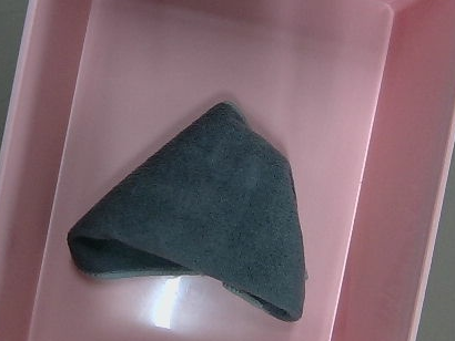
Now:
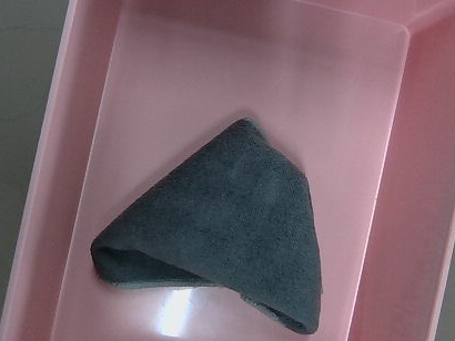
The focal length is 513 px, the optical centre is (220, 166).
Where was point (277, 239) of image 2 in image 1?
[259, 225]
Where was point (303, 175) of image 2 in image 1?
[285, 159]
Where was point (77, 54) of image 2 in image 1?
[44, 36]
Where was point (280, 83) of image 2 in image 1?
[260, 65]
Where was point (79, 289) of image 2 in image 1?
[57, 280]
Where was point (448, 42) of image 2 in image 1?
[432, 19]
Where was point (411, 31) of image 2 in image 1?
[394, 9]
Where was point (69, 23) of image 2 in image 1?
[33, 3]
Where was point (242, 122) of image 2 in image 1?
[221, 105]
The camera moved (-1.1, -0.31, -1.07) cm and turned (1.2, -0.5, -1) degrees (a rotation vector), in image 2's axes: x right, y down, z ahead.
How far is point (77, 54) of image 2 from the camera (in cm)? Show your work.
Match in image 1: (44, 36)
Lens distortion: small
Corrected for the turn = (44, 36) rotated by (-1.2, 0.5, 1) degrees = (52, 45)
Shift in x = 52 - 77 = -25 px
Pixels from centre = 52 - 220 = -168 px
Depth = (focal length * move right - pixels from centre * move ahead) / shift = (513 * (-1.1) - (-168) * (-1.07)) / (-25) = (-564.3 - 179.76) / (-25) = -744.06 / (-25) = 29.8 cm
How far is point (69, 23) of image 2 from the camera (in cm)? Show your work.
Match in image 1: (33, 3)
Lens distortion: small
Corrected for the turn = (33, 3) rotated by (-1.2, 0.5, 1) degrees = (42, 12)
Shift in x = 42 - 69 = -27 px
Pixels from centre = 42 - 220 = -178 px
Depth = (focal length * move right - pixels from centre * move ahead) / shift = (513 * (-1.1) - (-178) * (-1.07)) / (-27) = (-564.3 - 190.46) / (-27) = -754.76 / (-27) = 28.0 cm
